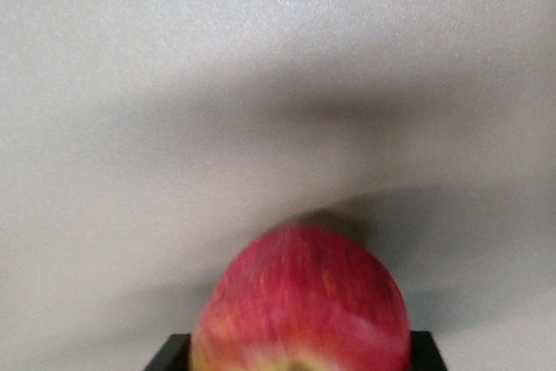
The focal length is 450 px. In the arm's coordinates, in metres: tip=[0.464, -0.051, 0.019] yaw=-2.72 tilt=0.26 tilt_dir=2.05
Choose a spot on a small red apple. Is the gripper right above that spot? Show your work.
Small red apple: pixel (298, 324)
Going straight down, the gripper lands at: (302, 349)
Offset right in the image ≈ 0.001 m
Offset up in the image ≈ 0.032 m
Image right, in the arm's axes = (cos(yaw), sin(yaw)) = (cos(-2.72), sin(-2.72)) = (-0.912, -0.409)
Image up, in the arm's axes = (-sin(yaw), cos(yaw)) = (0.409, -0.912)
Move = offset right · image right + offset up · image up = 0.001 · (-0.912, -0.409) + 0.032 · (0.409, -0.912) = (0.012, -0.030) m
Target = tip + move = (0.464, -0.051) + (0.012, -0.030) = (0.476, -0.081) m
Length of the move = √(0.012² + (-0.030)²) = 0.032 m
Lined up (within 0.02 m)? 0.032 ≥ 0.02, so no
